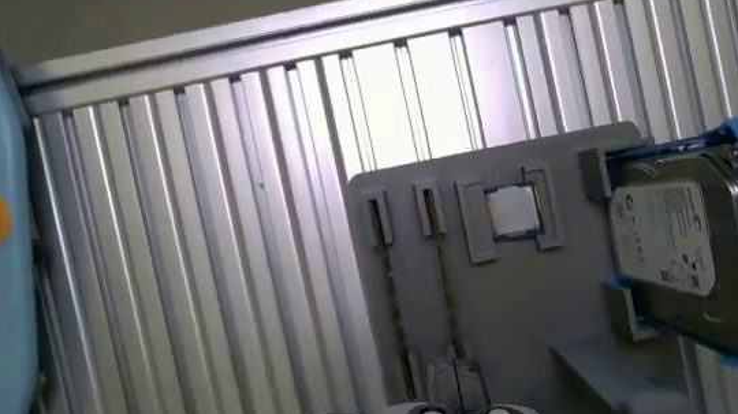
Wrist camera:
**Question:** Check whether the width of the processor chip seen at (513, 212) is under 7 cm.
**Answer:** yes

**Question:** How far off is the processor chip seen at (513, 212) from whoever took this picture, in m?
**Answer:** 0.366

